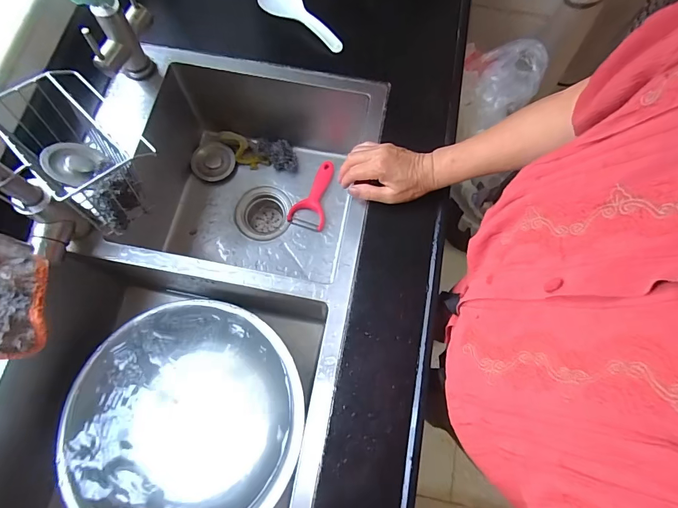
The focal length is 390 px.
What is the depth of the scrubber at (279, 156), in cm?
74.5
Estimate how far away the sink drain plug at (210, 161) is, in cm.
74.6
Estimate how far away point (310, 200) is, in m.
0.722
